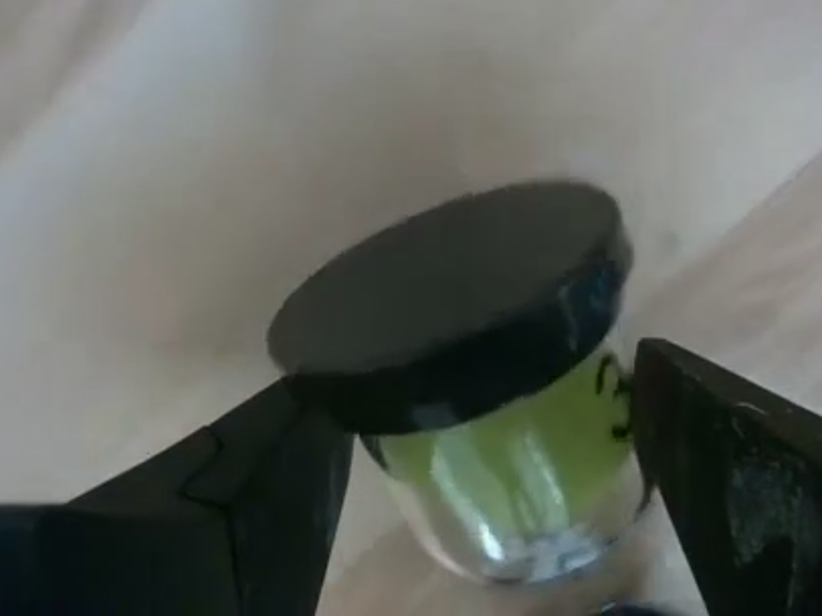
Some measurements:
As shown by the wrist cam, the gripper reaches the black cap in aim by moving up.
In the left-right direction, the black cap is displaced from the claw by 0.009 m left.
